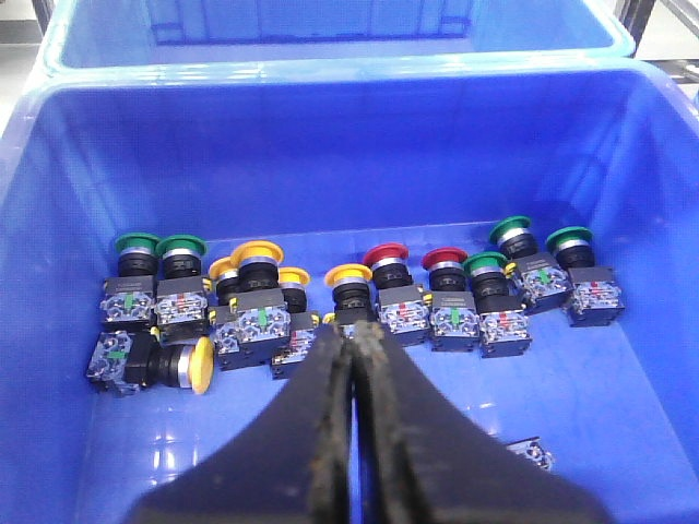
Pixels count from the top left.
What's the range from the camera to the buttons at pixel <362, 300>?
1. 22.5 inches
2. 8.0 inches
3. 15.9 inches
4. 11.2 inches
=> 3
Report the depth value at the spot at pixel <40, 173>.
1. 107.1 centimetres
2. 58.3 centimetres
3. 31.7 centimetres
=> 3
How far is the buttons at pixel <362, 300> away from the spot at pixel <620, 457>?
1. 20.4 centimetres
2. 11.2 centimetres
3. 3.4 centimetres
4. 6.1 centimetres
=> 1
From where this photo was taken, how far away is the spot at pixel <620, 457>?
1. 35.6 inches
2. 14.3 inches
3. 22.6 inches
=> 2
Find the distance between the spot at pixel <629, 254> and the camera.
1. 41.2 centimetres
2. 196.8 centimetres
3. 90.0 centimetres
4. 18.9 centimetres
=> 1
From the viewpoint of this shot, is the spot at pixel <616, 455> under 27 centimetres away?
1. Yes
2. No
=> 2
